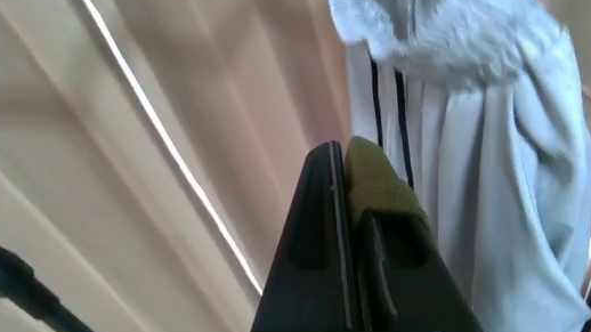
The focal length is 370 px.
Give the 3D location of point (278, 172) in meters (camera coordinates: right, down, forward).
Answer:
(-0.029, 0.013, 0.696)

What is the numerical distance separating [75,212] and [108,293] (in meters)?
0.25

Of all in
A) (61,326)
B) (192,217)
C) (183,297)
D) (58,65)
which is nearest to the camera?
(61,326)

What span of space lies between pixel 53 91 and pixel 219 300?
559 mm

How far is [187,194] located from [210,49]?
0.792 feet

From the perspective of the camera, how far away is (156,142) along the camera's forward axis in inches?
22.50

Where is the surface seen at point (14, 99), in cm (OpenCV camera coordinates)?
(-38.2, -9.0, 52.4)

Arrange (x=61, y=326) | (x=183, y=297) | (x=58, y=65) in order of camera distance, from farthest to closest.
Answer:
1. (x=183, y=297)
2. (x=58, y=65)
3. (x=61, y=326)

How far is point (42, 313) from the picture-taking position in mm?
397

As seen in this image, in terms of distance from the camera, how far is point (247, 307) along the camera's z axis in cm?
85.6

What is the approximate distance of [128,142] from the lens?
58.4 cm

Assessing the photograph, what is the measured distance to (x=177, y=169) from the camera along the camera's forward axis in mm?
603

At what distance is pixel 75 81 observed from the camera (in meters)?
0.53

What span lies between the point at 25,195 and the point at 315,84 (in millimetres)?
467

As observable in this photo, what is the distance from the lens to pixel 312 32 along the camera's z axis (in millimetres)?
526

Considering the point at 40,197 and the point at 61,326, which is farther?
the point at 40,197

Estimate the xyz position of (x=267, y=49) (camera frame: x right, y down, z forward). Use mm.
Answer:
(-38, -163, 525)

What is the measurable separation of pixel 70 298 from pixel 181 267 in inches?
8.75

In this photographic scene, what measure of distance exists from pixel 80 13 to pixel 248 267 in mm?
526

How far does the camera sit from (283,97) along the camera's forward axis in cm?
56.8

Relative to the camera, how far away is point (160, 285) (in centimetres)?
79.7

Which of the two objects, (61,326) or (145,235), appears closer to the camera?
(61,326)

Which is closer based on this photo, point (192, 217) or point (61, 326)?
point (61, 326)
